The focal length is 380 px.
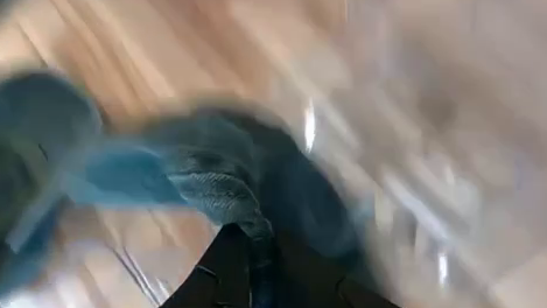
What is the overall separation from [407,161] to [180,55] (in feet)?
0.736

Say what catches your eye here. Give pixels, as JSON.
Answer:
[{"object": "dark hat", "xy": [246, 194]}]

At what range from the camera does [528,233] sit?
28.2 cm

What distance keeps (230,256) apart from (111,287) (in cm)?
31.9

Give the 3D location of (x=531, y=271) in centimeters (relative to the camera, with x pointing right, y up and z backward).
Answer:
(18.2, -8.3, -27.8)

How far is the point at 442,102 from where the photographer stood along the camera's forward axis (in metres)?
0.306

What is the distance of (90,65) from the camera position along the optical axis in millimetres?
380

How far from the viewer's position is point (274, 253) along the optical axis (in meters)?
0.088

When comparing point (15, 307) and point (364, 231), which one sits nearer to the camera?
point (364, 231)

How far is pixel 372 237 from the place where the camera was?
30.2cm

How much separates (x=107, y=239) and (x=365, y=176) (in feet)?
0.809

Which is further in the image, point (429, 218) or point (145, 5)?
point (145, 5)

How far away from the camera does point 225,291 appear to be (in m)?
0.064

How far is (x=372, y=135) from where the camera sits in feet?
1.029

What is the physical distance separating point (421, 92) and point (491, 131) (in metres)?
0.057

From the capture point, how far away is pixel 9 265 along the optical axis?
0.307 meters

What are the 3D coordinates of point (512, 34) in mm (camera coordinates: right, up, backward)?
(176, 88, -303)
